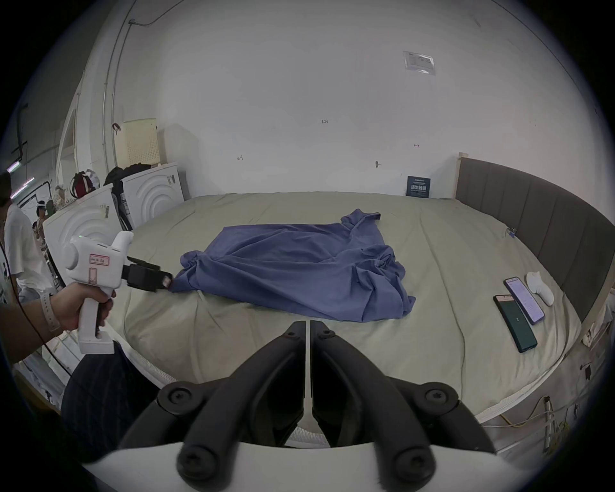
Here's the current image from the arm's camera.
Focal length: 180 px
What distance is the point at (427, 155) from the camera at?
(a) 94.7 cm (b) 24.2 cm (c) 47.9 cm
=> a
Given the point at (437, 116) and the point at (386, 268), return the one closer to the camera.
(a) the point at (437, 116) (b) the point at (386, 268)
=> b
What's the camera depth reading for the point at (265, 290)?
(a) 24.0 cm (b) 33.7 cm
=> b
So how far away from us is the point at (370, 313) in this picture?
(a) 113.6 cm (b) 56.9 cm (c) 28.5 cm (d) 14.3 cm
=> c
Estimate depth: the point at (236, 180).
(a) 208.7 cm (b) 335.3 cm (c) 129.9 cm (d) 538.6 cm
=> c
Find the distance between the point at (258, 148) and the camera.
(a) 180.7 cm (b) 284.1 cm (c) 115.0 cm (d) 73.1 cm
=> c
